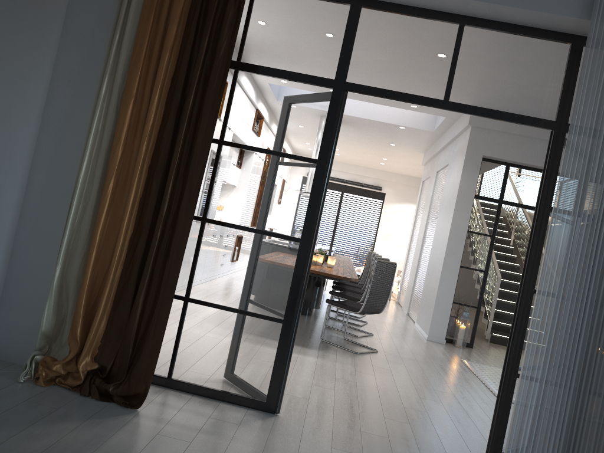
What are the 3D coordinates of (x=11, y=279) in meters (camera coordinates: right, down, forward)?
(-1.80, 0.41, 3.23)

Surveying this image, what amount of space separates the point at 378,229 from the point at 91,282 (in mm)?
13182

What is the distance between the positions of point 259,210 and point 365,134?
313 inches

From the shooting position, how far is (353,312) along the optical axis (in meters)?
5.57

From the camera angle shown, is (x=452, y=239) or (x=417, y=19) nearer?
(x=417, y=19)

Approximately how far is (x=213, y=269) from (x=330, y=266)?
2861 millimetres

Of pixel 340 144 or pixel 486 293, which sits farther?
pixel 340 144

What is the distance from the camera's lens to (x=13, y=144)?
3.05 m

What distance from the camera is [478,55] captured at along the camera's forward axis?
3.28 metres

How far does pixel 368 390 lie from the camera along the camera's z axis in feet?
13.9

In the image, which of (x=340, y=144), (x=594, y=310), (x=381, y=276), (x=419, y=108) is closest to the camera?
(x=594, y=310)

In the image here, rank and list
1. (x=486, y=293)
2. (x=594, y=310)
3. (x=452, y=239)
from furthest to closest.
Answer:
(x=486, y=293), (x=452, y=239), (x=594, y=310)

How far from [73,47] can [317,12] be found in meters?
1.55

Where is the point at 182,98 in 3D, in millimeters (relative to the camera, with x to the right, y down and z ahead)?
(-711, -679, 3113)

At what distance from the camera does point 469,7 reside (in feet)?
10.4

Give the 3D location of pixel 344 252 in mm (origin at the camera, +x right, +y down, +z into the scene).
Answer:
(1307, 1220, 15978)

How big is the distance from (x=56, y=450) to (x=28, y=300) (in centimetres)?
121

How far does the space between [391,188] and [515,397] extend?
42.7 feet

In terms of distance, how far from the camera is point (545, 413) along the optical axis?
2.92 metres

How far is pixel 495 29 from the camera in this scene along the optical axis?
3.28 metres

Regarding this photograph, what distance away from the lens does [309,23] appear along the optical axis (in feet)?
11.1

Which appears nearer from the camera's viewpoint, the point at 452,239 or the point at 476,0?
the point at 476,0

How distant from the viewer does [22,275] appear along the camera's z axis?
323 cm
